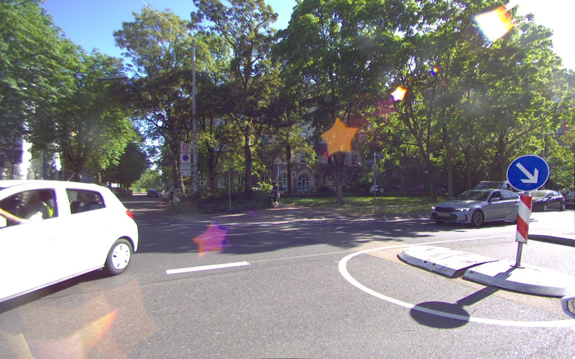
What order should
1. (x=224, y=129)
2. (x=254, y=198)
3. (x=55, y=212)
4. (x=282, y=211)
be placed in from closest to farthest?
1. (x=55, y=212)
2. (x=282, y=211)
3. (x=254, y=198)
4. (x=224, y=129)

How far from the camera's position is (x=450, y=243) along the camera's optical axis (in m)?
7.11

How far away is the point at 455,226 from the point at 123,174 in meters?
62.7

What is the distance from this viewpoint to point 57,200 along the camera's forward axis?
4059mm

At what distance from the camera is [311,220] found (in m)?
12.7

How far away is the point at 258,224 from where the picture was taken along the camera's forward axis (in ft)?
36.1

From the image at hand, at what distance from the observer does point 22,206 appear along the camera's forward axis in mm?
3854

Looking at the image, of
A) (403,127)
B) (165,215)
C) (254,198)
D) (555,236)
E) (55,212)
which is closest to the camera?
(55,212)

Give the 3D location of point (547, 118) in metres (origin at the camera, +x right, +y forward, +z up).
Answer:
(18.92, 21.59, 4.43)

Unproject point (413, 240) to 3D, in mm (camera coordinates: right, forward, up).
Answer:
(3116, 7413, -1433)

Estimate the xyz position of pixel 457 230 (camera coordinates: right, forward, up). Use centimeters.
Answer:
(549, 963, -153)

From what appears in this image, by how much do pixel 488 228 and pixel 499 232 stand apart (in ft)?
3.40

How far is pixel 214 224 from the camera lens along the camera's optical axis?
36.4 ft

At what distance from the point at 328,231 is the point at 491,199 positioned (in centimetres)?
764

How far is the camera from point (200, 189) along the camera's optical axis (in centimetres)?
2036

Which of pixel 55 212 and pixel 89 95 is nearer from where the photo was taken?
pixel 55 212

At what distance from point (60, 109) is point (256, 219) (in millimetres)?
13171

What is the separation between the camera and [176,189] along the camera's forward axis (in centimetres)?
2393

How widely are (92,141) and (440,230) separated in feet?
104

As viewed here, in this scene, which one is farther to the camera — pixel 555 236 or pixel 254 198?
pixel 254 198

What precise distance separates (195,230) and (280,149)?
98.8 ft

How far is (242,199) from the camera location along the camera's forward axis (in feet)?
64.4

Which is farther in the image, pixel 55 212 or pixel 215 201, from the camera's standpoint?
pixel 215 201
